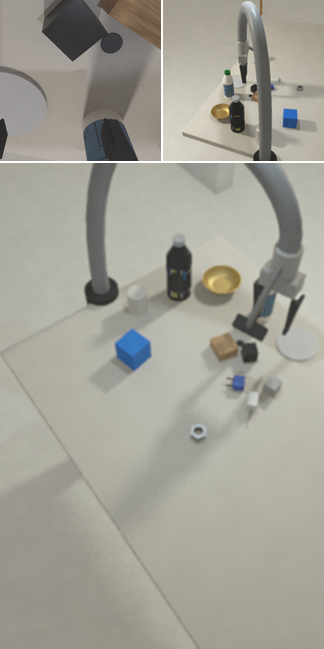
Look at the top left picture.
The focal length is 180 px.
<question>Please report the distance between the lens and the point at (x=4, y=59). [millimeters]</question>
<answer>170 mm.</answer>
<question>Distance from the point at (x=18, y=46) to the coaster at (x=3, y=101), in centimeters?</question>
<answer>6.9 cm.</answer>
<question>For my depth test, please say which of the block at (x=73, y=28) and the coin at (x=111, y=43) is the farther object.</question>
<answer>The coin.</answer>
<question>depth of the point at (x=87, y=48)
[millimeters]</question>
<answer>137 mm.</answer>
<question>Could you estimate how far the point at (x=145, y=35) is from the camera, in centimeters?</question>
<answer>14.4 cm.</answer>
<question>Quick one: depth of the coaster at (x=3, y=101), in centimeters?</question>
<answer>19.4 cm.</answer>
